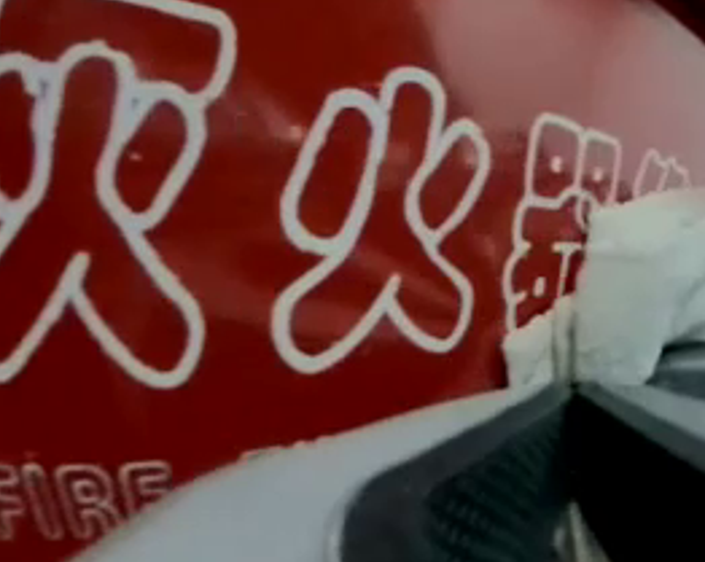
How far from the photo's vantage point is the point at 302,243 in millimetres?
87

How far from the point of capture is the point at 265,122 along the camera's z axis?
0.078 meters

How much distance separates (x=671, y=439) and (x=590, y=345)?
49 mm

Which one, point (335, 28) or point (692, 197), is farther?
point (692, 197)

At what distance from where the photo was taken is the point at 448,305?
0.340 ft

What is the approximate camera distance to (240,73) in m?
0.074

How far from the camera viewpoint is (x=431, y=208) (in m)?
0.095

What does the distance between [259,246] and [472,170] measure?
0.052 m

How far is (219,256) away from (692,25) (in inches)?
8.32

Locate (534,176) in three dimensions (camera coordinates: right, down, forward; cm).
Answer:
(4.9, -2.9, 10.4)

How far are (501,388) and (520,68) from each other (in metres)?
0.102

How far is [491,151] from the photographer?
9.7 cm

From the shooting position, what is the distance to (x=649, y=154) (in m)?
0.123

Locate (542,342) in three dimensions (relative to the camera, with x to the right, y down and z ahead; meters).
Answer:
(0.058, 0.022, 0.122)

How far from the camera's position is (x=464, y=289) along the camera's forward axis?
10.4cm

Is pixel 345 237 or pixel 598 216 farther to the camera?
pixel 598 216

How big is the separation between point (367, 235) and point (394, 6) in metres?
0.051

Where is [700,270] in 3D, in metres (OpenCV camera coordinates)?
(0.106, 0.002, 0.096)

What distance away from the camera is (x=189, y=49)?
0.070m

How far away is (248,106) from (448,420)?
0.268 feet

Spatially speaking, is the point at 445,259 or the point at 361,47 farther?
the point at 445,259
